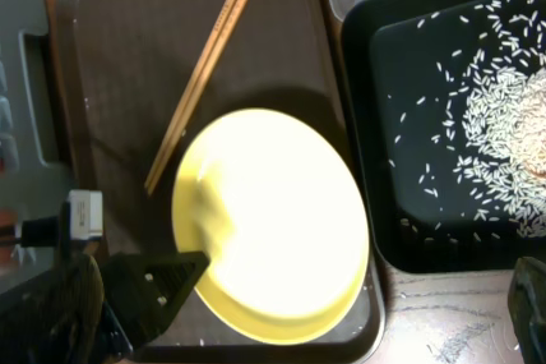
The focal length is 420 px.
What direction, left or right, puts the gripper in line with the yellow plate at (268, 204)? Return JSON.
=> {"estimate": "left"}
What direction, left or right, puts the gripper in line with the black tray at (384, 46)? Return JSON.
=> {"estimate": "right"}
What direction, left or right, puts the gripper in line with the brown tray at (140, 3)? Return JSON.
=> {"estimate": "left"}
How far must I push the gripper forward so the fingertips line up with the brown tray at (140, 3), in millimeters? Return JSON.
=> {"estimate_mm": 364}
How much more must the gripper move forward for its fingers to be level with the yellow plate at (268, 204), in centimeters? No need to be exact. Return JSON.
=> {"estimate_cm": 23}
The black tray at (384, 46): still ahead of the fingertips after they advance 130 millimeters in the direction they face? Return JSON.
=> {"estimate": true}
